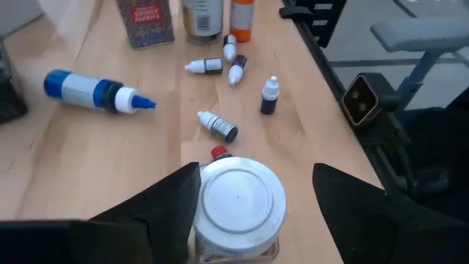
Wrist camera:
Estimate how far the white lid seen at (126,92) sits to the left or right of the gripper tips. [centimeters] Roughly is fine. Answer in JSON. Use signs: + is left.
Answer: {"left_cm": 13}
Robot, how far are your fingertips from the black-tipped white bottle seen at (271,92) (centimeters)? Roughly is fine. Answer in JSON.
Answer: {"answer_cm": 16}
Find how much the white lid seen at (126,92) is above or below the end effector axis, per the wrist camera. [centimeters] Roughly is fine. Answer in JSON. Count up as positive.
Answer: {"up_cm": 1}
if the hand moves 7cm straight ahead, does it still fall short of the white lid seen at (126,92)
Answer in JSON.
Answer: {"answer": true}
